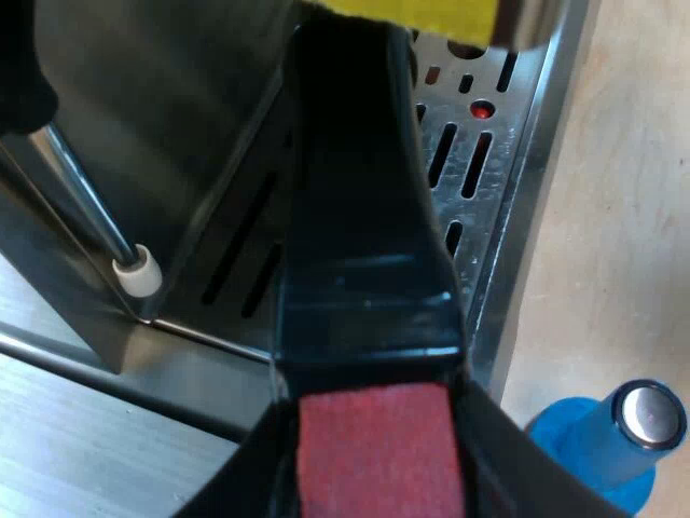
depth from camera for pixel column 656, row 430
In meters, please. Just the number.
0.208
depth from camera for the handle at pixel column 357, row 216
In meters, please. Just the number.
0.094
depth from camera for the shiny drip tray at pixel column 480, row 173
In meters, please. Just the number.
0.273
depth from camera for the blue tamper at pixel column 598, row 442
In meters, please. Just the number.
0.224
